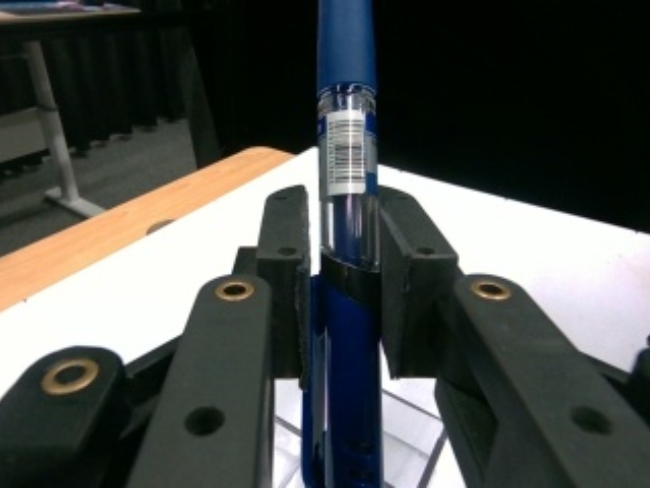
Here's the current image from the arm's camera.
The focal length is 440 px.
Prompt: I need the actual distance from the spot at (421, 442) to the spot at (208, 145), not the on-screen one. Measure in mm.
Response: About 1369 mm

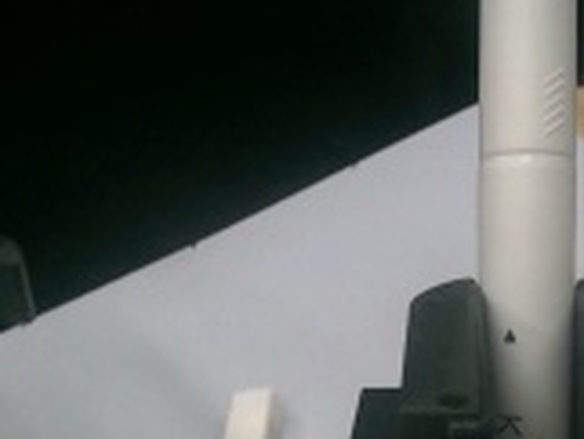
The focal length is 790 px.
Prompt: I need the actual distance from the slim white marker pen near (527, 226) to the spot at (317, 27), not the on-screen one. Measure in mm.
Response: About 724 mm

